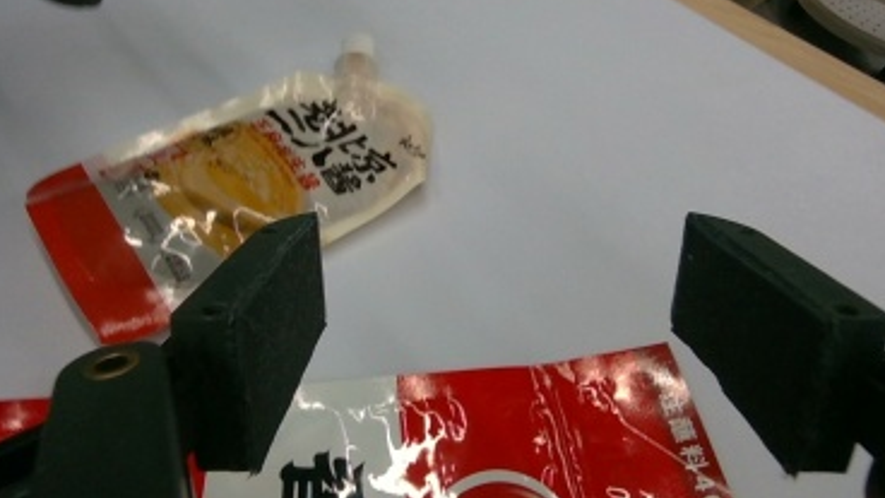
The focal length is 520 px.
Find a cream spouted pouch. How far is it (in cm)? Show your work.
Pixel: (313, 145)
Edges: (60, 275), (413, 99)
Size in pixels = √((413 - 60)² + (275 - 99)²) = 394 px
Actual size ≈ 15.9 cm
Distance from the camera = focal length × actual size / size in pixels = 520 × 15.9 / 394 = 21.0 cm
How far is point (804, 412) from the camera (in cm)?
7.0
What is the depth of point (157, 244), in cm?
17.9
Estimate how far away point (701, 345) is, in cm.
9.4
